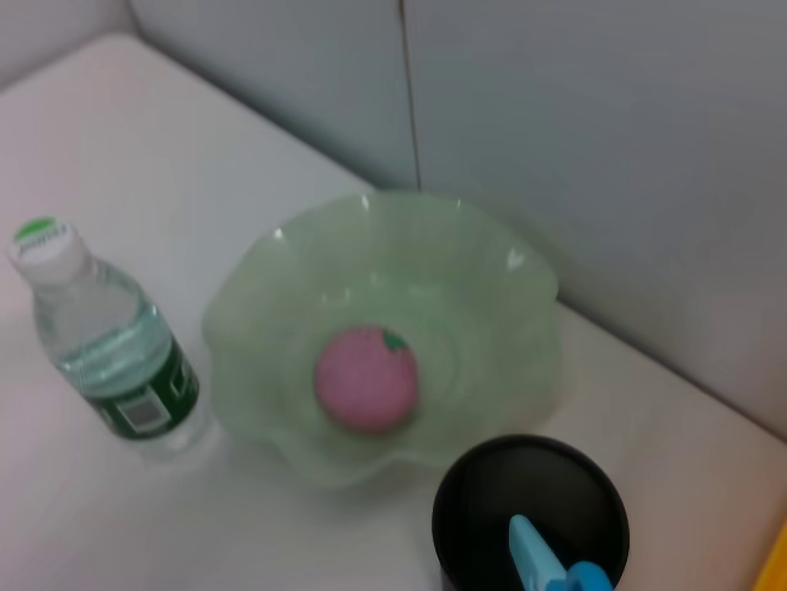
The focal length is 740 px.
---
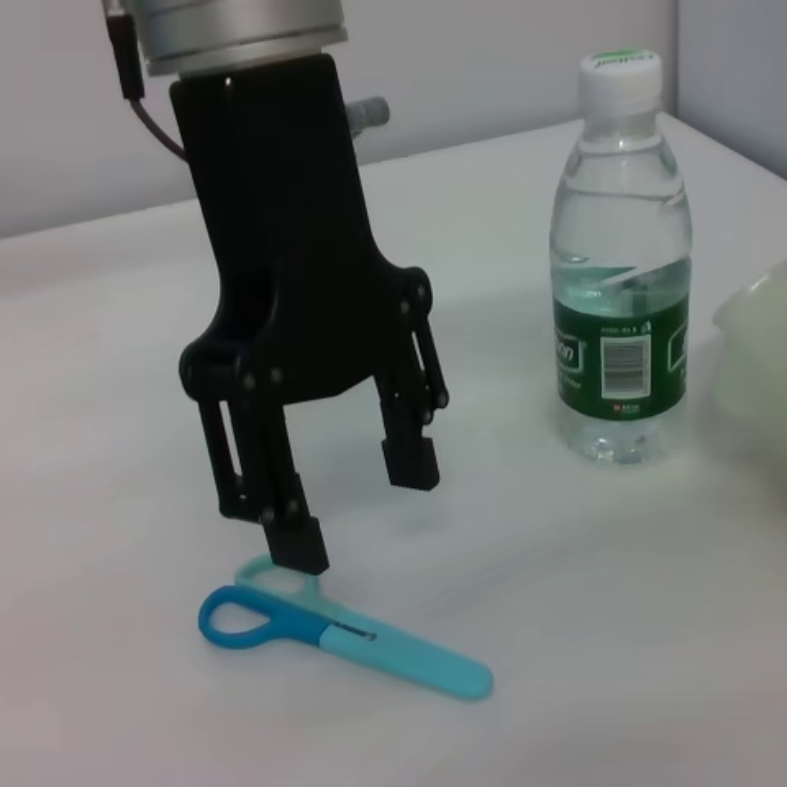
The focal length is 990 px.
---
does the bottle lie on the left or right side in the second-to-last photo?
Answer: left
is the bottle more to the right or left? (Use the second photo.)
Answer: right
